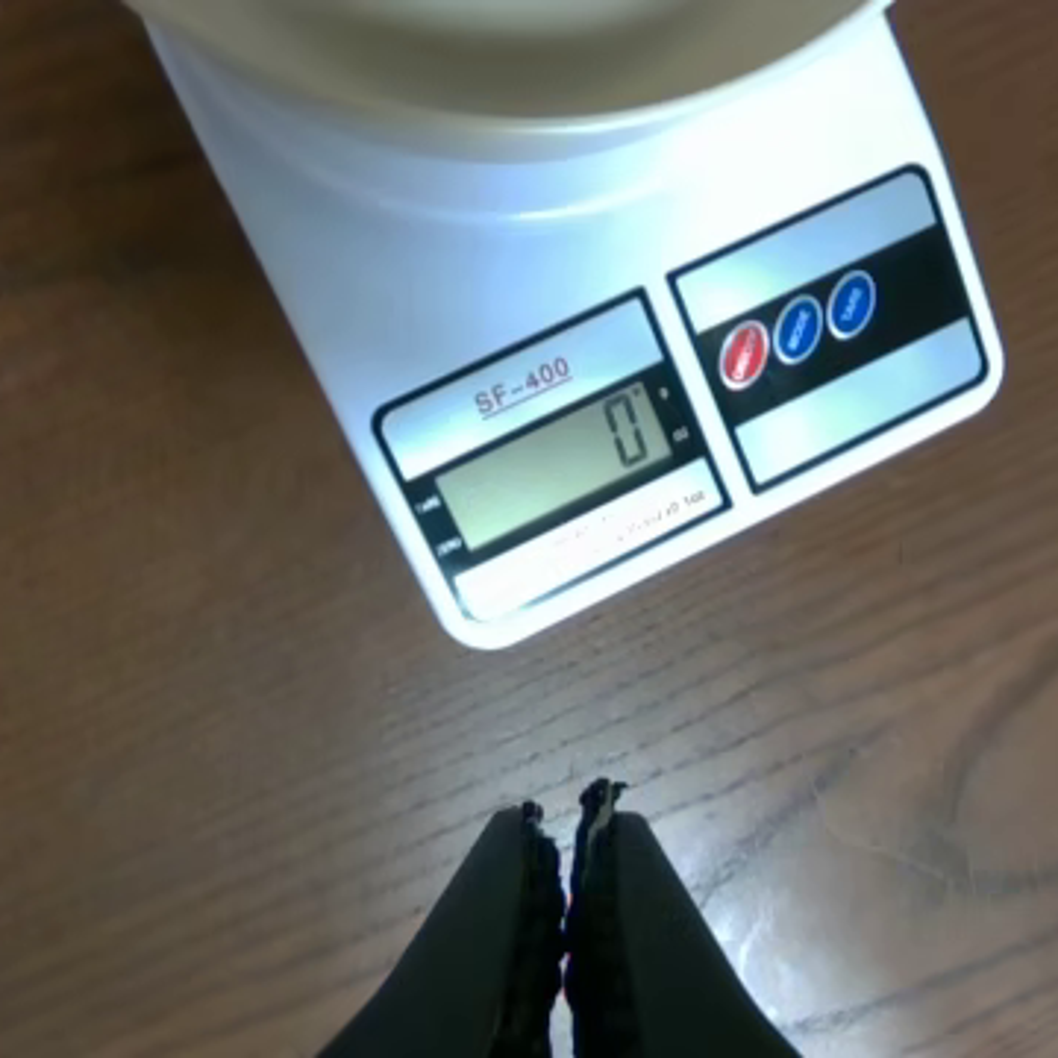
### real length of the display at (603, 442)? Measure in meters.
0.051

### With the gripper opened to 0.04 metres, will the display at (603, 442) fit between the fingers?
yes

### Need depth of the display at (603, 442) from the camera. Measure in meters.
0.218

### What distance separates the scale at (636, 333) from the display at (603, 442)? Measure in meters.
0.025

